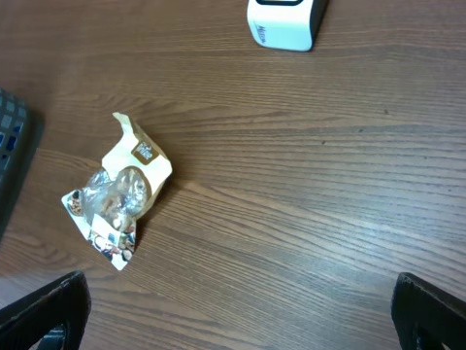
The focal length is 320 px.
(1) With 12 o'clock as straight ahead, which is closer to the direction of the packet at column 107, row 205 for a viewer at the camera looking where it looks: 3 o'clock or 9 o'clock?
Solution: 9 o'clock
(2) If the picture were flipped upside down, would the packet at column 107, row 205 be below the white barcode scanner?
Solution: no
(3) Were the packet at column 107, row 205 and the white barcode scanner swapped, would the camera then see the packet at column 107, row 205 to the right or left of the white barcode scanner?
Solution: right
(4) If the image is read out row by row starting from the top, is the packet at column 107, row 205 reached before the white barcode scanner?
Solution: no
